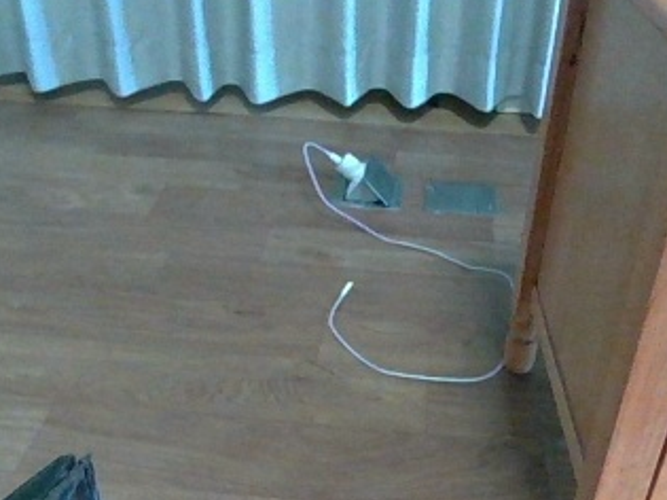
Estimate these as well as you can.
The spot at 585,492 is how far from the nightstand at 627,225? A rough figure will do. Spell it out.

Two hundred three millimetres.

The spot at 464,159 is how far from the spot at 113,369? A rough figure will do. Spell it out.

Eight hundred thirteen millimetres.

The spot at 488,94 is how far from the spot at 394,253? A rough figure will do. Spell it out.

Five hundred fifty-four millimetres.

